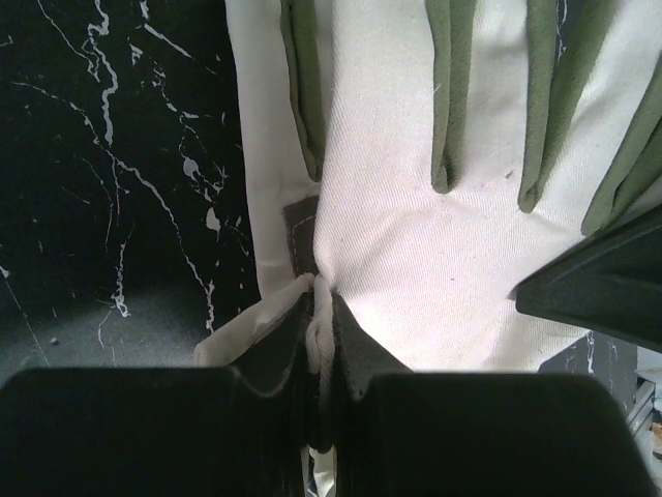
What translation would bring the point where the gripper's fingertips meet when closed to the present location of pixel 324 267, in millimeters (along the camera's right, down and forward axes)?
(1, -14, -15)

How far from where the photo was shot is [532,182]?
5.66 inches

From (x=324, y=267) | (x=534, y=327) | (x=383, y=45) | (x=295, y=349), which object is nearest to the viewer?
(x=295, y=349)

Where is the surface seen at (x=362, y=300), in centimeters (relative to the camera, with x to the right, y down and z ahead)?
(1.5, 1.8, 15.2)

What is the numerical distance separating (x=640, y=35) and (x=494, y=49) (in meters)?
0.043

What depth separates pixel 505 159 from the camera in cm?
14.2

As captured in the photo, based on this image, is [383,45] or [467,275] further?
[467,275]

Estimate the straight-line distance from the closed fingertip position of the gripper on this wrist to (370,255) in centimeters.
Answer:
2.6

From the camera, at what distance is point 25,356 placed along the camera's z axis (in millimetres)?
133

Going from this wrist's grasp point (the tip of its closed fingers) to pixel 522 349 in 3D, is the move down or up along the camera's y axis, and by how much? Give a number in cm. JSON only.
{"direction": "down", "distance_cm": 3.0}

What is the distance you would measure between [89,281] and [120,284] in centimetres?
1.0

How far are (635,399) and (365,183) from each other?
0.575 meters

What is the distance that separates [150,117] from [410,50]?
0.092 m

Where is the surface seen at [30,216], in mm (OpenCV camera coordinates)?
(-94, -11, 129)

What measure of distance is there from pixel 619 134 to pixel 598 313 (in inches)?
2.64

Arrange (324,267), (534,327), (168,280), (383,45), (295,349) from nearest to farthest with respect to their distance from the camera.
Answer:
1. (295,349)
2. (383,45)
3. (324,267)
4. (168,280)
5. (534,327)

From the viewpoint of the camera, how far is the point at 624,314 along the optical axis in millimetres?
151

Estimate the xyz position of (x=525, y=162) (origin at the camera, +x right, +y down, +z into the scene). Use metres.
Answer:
(0.071, -0.032, 0.142)

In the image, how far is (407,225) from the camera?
5.71 inches

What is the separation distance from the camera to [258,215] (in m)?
0.143

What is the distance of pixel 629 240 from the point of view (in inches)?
5.65

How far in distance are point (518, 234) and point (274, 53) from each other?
112mm

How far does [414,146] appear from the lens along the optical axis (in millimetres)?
131

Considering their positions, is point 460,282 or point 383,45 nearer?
point 383,45

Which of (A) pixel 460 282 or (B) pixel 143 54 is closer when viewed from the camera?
(B) pixel 143 54

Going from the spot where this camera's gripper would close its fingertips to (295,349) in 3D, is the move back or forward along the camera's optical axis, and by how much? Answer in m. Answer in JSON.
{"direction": "back", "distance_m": 0.058}

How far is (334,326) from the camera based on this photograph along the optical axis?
10.9 centimetres
